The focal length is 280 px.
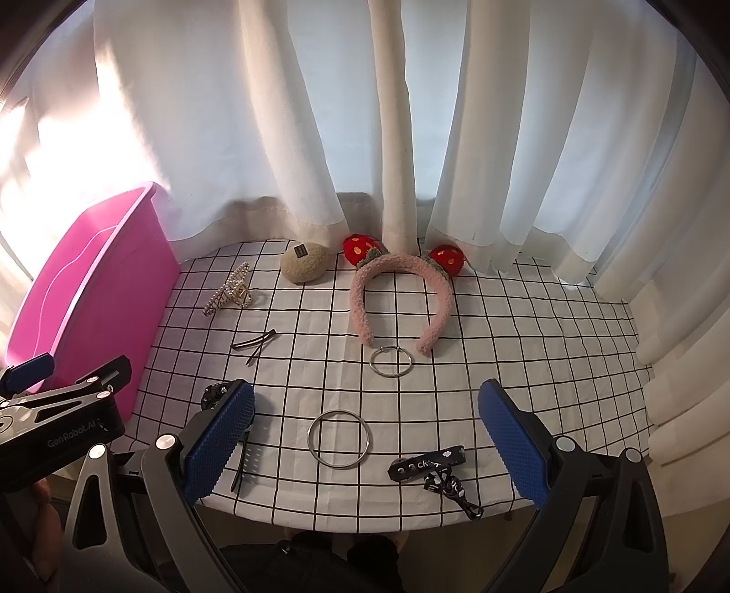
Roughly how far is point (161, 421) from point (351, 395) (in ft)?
0.934

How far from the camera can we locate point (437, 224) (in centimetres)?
40.6

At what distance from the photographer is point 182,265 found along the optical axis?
1.523 ft

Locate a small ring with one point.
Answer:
[391, 361]

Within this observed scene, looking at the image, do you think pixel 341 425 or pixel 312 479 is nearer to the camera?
pixel 312 479

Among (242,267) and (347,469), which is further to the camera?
(242,267)

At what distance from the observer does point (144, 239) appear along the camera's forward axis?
1.061 feet

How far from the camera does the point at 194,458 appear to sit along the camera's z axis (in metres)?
0.061

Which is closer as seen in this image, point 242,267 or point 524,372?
point 524,372

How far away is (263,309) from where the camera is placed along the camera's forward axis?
41.2cm

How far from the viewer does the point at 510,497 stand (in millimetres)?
260

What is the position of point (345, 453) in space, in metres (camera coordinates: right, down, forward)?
(-0.026, 0.168, 0.301)

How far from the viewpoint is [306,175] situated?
0.334m

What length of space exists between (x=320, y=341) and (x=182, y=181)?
1.098 feet

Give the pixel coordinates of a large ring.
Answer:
(339, 438)

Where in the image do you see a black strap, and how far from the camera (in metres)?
[429, 461], 0.282 metres

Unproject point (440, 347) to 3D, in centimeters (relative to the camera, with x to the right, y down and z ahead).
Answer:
(10.2, 5.2, 38.3)

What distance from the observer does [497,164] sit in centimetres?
28.1

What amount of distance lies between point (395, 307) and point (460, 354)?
0.389 feet

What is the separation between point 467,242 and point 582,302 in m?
0.288

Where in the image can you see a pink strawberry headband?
(401, 263)
